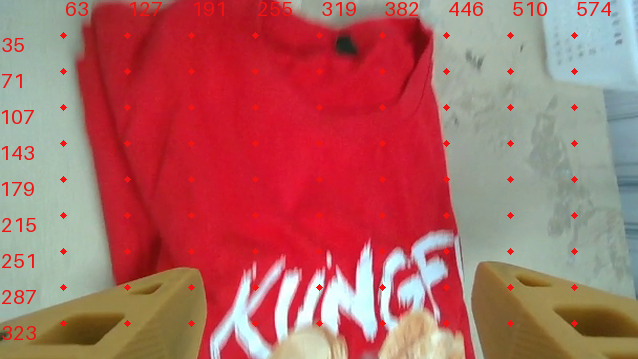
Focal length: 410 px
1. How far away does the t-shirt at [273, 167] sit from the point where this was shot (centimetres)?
24.2
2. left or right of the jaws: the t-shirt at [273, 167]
left
